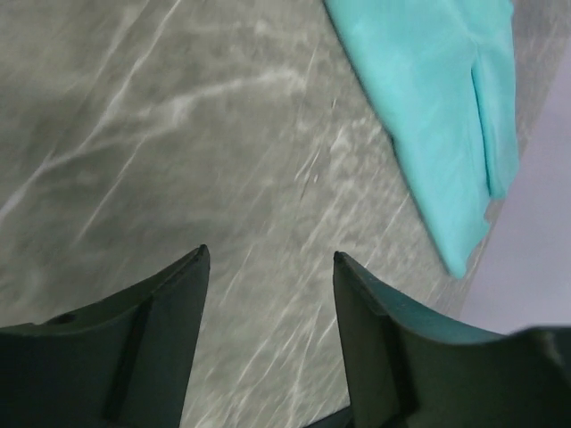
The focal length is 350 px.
Query: What is the true 3D distance from pixel (272, 239) to pixel (424, 273)? Report lengths in millimetres.
Result: Around 323 mm
Query: Does pixel (271, 209) fall at a range of less than 600 mm from the camera?
Result: Yes
Query: As seen in the photo, which lies farther from the camera: pixel (424, 273) or pixel (191, 230)?
Result: Pixel (424, 273)
Query: If I'm looking through this camera, how far away is pixel (272, 239)? Report lengths in millimetres.
Result: Around 252 mm
